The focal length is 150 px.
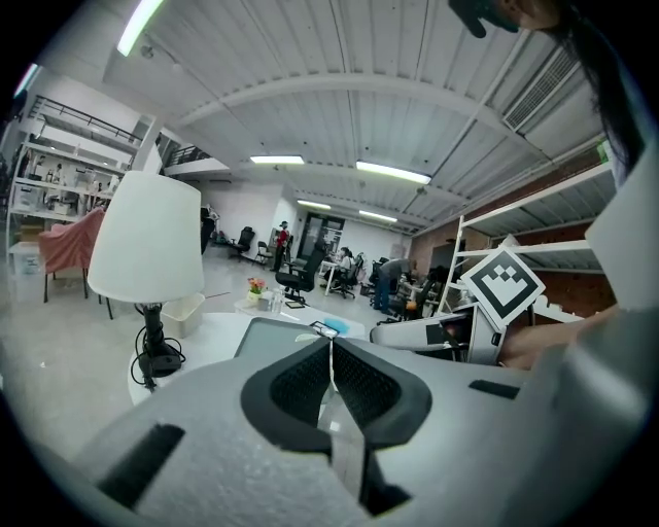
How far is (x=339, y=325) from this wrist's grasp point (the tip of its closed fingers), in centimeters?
113.8

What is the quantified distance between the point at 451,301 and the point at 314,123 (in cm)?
384.4

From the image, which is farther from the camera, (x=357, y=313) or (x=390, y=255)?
(x=390, y=255)

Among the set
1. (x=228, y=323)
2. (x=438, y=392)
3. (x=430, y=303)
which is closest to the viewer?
(x=438, y=392)

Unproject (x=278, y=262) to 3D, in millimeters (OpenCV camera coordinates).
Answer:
(-1495, 10, 4382)

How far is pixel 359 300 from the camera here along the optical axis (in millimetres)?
3924

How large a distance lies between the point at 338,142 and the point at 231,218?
435.6 cm

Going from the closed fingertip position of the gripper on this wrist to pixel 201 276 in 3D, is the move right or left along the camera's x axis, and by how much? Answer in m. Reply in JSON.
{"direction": "left", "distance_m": 0.234}

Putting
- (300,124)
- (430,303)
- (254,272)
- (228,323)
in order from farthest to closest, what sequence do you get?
1. (254,272)
2. (430,303)
3. (300,124)
4. (228,323)

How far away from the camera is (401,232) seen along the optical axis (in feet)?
15.910

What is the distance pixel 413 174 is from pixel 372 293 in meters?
3.352

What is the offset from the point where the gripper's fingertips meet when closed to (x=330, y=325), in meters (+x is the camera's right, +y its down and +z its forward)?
(-0.009, 0.426, 1.021)

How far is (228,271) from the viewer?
3.204 m

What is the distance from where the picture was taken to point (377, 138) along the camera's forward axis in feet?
6.531

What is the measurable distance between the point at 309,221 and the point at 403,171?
3.441 meters

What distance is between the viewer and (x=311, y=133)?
7.255 feet

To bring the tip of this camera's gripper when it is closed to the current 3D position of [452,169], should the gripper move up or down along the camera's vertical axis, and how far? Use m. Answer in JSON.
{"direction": "up", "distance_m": 1.643}

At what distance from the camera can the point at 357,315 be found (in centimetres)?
282.0

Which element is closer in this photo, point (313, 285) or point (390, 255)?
point (313, 285)

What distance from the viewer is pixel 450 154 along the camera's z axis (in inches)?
68.26

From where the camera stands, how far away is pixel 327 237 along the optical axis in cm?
497.6

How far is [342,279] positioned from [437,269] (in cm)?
211.3

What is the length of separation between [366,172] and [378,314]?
305.7 cm

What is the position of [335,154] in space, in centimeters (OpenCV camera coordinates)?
(9.9, -214.2, 273.2)

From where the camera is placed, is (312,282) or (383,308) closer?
(312,282)

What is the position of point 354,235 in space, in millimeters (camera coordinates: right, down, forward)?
(788, -885, 4924)

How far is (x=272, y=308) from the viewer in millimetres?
1083
